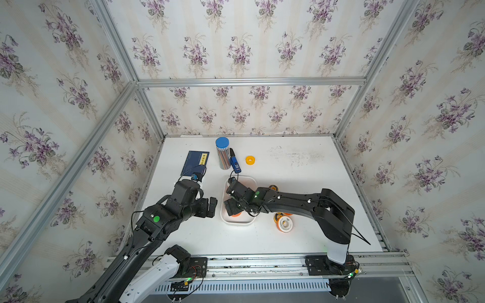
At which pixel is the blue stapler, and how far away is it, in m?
(236, 168), 1.028 m
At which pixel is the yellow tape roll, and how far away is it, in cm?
(250, 160), 109.8 cm
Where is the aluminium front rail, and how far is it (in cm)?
(270, 268), 76.2 cm
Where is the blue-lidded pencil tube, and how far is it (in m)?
(222, 143), 0.935 m
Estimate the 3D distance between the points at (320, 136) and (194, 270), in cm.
105.8
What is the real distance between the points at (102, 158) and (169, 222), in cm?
51.8
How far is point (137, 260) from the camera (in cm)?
42.0
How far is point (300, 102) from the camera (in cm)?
110.3
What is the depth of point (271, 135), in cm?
126.7
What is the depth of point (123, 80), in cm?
89.1
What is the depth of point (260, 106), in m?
1.116
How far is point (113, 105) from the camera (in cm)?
80.3
